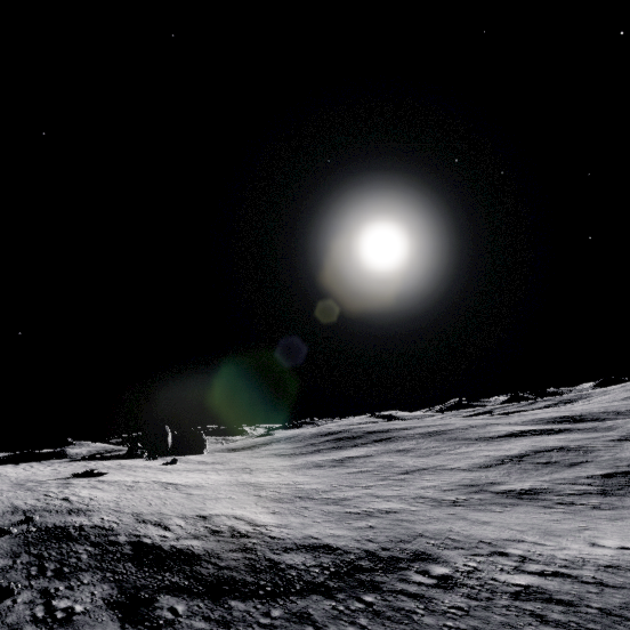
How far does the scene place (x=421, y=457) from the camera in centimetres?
5439

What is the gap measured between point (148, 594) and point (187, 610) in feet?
8.63

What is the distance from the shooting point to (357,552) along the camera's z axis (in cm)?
2053

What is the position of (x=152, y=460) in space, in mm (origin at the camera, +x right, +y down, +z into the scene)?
(-31811, 29049, 69873)

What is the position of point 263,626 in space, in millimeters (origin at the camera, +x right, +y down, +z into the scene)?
(-2138, 12930, 14446)

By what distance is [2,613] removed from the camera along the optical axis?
49.8 feet

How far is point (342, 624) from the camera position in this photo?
1411 centimetres

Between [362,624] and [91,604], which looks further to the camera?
[91,604]

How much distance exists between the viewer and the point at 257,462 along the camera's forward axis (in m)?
72.5

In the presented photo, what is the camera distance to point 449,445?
2459 inches

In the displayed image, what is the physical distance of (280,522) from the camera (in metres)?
26.8

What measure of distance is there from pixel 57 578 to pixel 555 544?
26.1 m

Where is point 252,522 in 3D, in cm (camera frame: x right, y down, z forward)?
(-467, 1577, 2668)

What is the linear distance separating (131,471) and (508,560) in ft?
164

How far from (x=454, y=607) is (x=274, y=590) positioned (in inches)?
325

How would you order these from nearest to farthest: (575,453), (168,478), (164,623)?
(164,623)
(575,453)
(168,478)

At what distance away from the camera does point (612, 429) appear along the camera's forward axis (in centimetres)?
5557

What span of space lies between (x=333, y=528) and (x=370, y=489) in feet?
41.3

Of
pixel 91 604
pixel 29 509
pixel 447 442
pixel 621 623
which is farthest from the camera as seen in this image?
pixel 447 442

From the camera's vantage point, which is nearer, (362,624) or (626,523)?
(362,624)

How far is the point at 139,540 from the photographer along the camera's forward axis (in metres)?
22.7

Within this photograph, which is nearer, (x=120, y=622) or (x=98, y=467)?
(x=120, y=622)

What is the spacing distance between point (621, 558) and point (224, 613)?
18.4 meters
